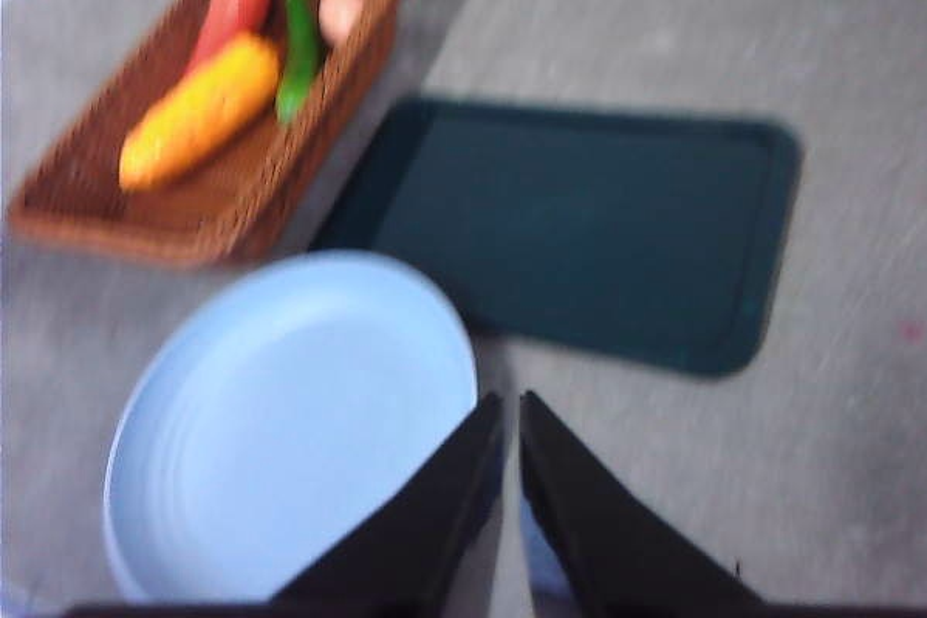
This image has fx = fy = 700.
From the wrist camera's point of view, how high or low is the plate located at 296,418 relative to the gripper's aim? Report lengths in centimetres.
14.8 centimeters down.

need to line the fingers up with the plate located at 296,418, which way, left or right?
Left.

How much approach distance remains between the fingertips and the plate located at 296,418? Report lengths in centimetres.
Approx. 20.8 centimeters.

